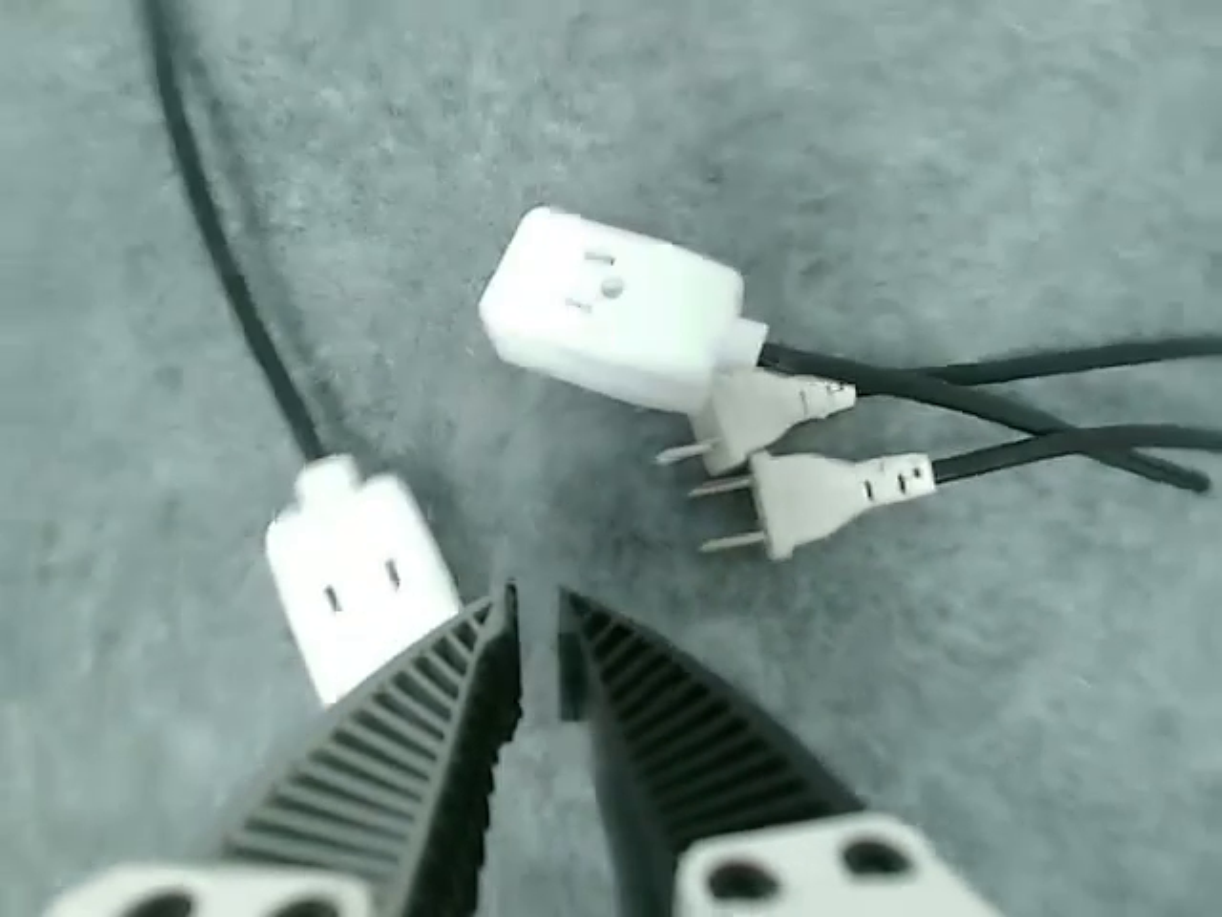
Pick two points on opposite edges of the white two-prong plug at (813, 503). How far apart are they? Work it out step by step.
Real size ≈ 1.8 cm
Edge pixels: (813, 540), (814, 456)
Size in pixels = √((814 - 813)² + (540 - 456)²) = 84 px
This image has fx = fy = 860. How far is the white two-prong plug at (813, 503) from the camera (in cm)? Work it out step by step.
Depth = focal length × real size / size in pixels = 860 × 1.8 / 84 = 18.4 cm
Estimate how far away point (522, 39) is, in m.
0.206
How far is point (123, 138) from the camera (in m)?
0.188
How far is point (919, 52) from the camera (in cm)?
22.1
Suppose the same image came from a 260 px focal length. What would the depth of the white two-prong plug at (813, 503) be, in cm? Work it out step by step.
Depth = focal length × real size / size in pixels = 260 × 1.8 / 84 = 5.6 cm
